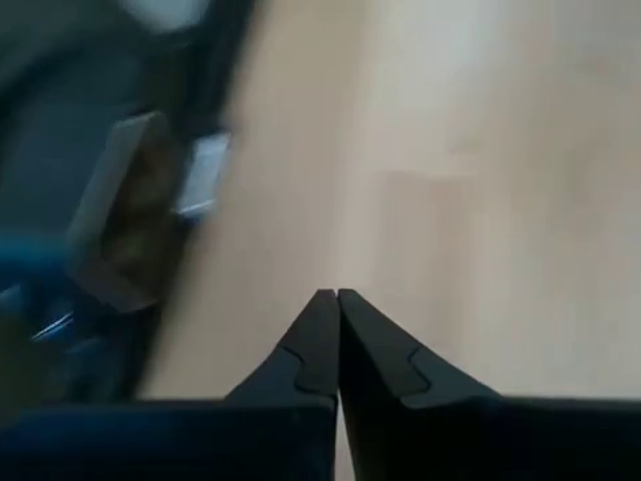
Operator: Not the pixel distance, the real one: how far is the spot at pixel 229,148 from the spot at pixel 285,201?
A) 0.3 cm
B) 3.1 cm
C) 0.7 cm
D) 1.4 cm
Robot: B) 3.1 cm
Operator: Is it the case that the spot at pixel 504,30 is closer to the camera than the spot at pixel 285,201?
A) No
B) Yes
Robot: A) No
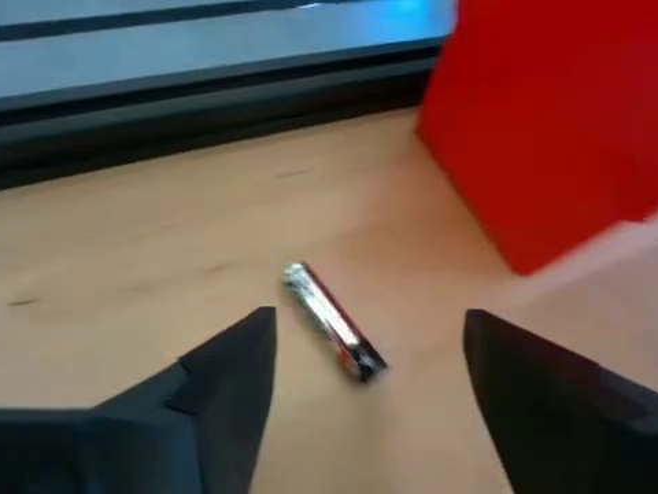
Operator: Not the pixel distance, the real one: how far is the spot at pixel 82,446 from the spot at pixel 314,126?
A) 10.8 cm
B) 16.1 cm
C) 35.5 cm
D) 23.9 cm
Robot: B) 16.1 cm
Operator: Is it the case that the spot at pixel 553,220 is closer to the camera than the spot at pixel 331,77?
A) Yes
B) No
Robot: A) Yes
